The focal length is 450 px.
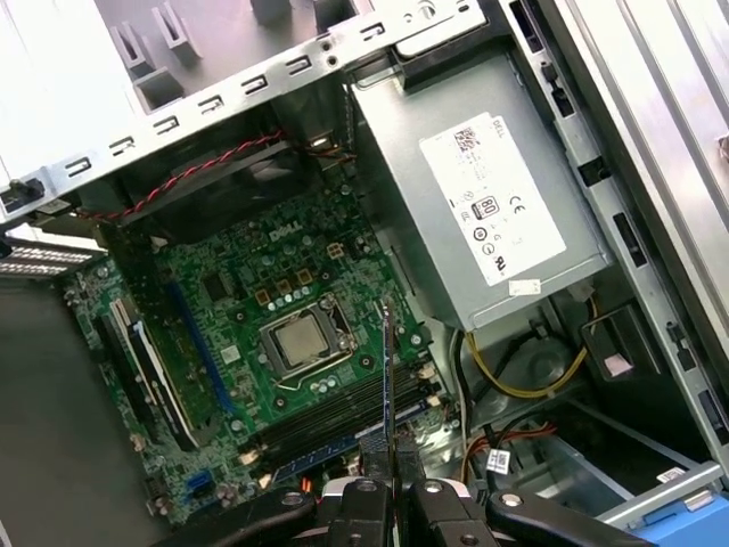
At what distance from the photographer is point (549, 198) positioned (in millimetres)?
218

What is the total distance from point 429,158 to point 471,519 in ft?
0.546

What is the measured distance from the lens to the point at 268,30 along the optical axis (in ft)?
1.226

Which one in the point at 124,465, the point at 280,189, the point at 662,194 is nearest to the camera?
the point at 662,194

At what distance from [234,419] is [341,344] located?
0.337 ft

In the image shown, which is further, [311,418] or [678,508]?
[311,418]

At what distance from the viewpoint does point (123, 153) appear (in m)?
0.203

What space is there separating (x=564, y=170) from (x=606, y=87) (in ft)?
0.130

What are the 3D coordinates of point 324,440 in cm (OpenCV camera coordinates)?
(-3.0, 12.6, 35.0)

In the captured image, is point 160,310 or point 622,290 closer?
point 622,290

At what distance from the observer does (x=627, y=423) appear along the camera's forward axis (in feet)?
1.012

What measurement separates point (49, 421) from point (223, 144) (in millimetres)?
220

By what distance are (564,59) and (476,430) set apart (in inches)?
10.54

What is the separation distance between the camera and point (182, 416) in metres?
0.284

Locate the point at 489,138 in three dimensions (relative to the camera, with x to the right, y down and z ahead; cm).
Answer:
(6.2, -6.8, 22.0)

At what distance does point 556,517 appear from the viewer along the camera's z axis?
0.092m

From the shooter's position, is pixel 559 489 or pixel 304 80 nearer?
pixel 304 80

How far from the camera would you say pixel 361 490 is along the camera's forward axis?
0.365ft

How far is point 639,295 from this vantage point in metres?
0.210

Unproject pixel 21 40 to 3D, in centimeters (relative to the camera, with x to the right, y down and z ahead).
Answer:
(-28.5, -19.8, 37.4)

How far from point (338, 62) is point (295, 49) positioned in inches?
0.80

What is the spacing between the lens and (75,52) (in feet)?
1.220

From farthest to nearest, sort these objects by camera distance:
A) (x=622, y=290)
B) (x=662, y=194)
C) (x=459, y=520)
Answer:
(x=622, y=290) > (x=662, y=194) > (x=459, y=520)
